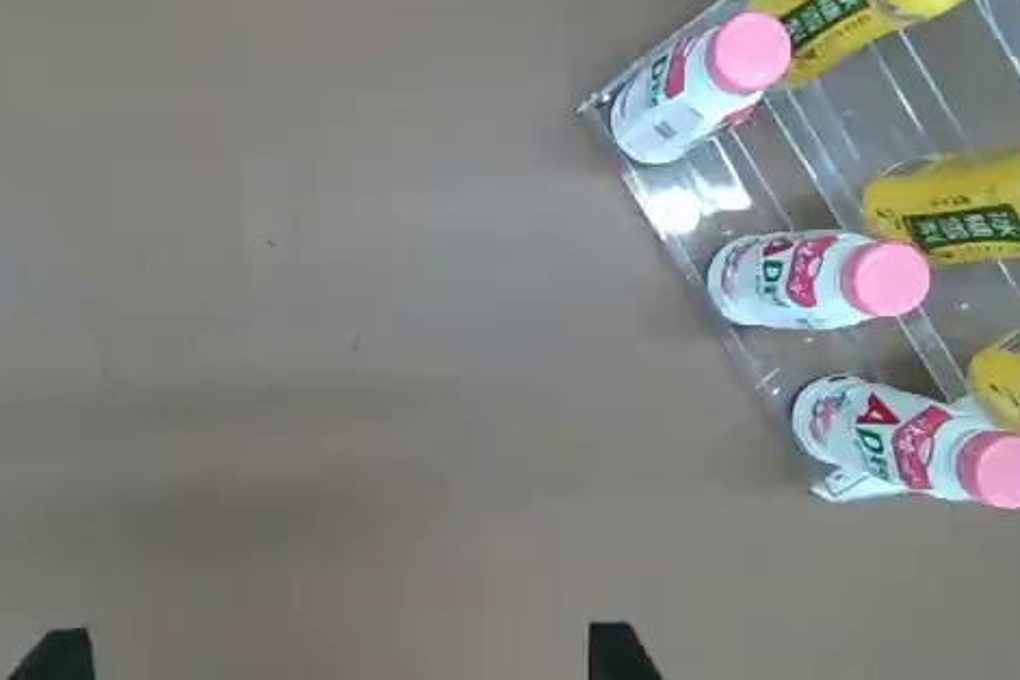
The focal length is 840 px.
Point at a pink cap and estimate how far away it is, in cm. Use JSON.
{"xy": [750, 50], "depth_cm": 42.0}
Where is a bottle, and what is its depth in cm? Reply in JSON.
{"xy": [884, 432], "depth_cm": 50.4}
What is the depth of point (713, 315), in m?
0.627
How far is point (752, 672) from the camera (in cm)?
64.7
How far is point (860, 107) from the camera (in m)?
0.606
